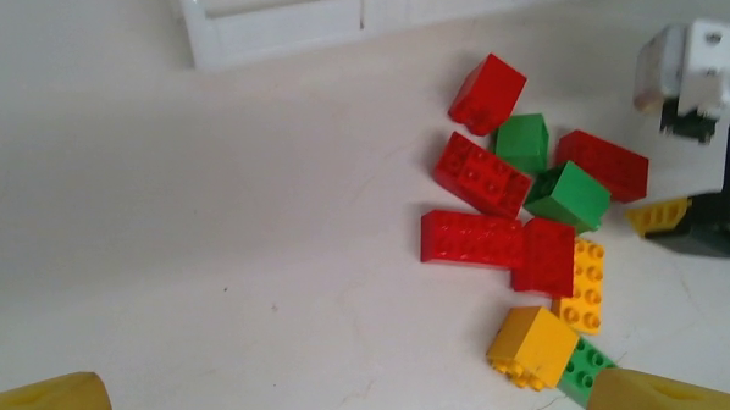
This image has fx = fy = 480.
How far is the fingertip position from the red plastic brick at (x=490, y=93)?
269 millimeters, roughly.
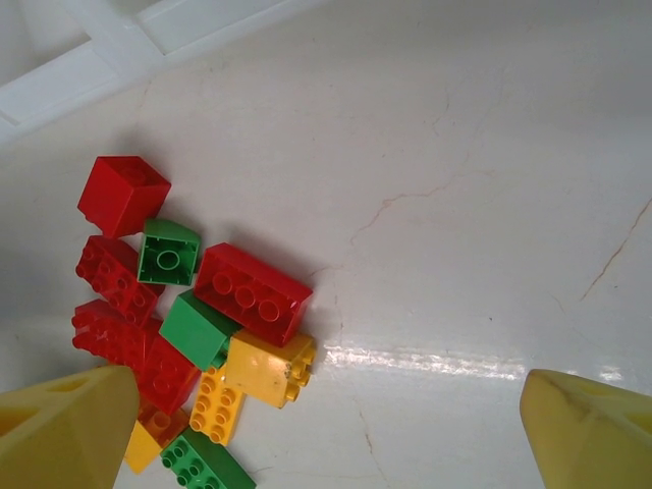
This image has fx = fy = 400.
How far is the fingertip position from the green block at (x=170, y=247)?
177 millimeters, roughly.
